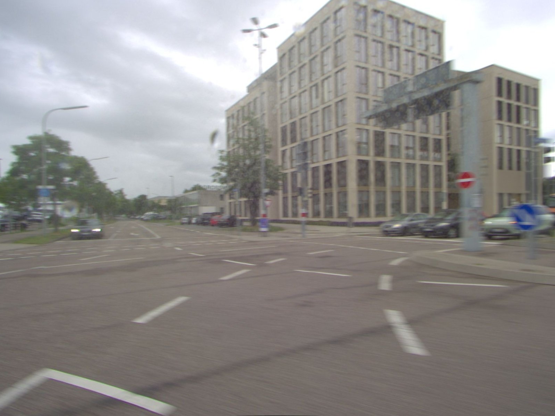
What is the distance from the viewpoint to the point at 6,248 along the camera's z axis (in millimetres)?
17596

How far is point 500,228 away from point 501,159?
4669 cm

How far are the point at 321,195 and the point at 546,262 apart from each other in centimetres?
3510

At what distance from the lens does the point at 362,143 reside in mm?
40627

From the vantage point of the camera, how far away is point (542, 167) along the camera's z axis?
969 cm

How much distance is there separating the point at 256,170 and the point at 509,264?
2847cm

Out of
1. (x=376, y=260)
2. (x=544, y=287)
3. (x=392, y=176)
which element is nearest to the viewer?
(x=544, y=287)

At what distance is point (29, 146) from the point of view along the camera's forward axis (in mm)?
26237

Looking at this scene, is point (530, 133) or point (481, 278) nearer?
point (481, 278)

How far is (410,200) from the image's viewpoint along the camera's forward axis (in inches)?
1742

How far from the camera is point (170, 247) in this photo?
15.7 meters

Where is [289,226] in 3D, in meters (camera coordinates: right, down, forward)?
(1.44, 2.07, 39.38)

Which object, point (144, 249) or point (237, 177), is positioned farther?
point (237, 177)

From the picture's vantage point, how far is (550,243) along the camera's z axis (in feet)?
41.5

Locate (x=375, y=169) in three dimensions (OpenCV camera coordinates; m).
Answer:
(11.96, -4.49, 41.63)

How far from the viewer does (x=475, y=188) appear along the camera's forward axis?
11.5 meters

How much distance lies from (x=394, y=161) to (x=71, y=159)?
114ft

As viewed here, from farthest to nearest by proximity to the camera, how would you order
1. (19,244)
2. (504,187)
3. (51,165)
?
1. (504,187)
2. (51,165)
3. (19,244)

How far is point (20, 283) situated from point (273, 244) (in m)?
11.0

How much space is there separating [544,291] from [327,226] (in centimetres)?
3107

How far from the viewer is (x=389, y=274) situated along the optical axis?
7.99 metres

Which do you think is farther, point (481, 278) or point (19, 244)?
point (19, 244)

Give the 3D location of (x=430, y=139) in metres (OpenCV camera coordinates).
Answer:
(20.56, -8.89, 46.01)
